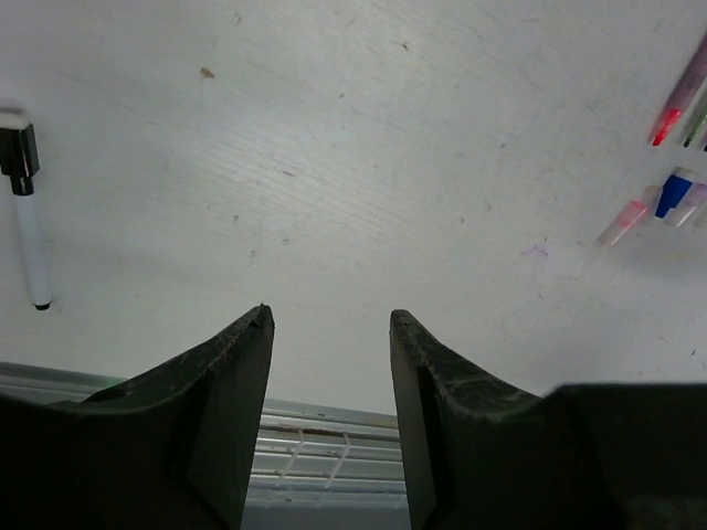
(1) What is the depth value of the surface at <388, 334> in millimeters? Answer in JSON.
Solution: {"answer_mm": 343}
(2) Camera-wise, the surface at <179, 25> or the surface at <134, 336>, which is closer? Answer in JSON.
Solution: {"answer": "surface at <179, 25>"}
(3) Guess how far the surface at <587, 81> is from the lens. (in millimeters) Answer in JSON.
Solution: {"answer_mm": 277}
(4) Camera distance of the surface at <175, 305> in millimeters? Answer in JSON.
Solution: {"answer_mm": 278}
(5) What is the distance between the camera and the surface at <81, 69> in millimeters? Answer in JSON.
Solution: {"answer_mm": 201}
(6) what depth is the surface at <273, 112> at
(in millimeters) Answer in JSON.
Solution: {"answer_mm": 235}
